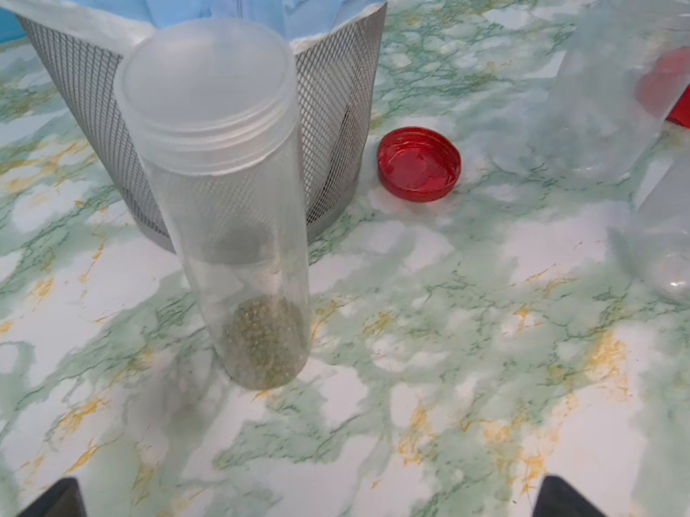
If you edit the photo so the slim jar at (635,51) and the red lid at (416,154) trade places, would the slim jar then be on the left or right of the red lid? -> Left.
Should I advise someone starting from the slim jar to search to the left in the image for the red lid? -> Yes.
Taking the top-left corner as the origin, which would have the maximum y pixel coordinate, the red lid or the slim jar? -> The red lid.
